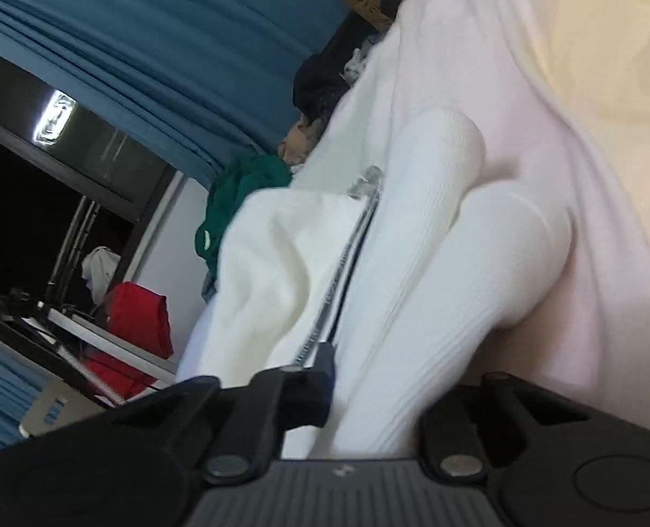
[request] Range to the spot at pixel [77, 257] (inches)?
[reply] 74.5 in.
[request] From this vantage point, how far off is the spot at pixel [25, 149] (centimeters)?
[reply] 136.2 cm.
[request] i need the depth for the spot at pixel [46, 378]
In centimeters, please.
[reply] 145.7 cm.
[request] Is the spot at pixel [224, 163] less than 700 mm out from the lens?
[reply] Nope.
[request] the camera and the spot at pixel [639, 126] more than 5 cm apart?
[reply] Yep.
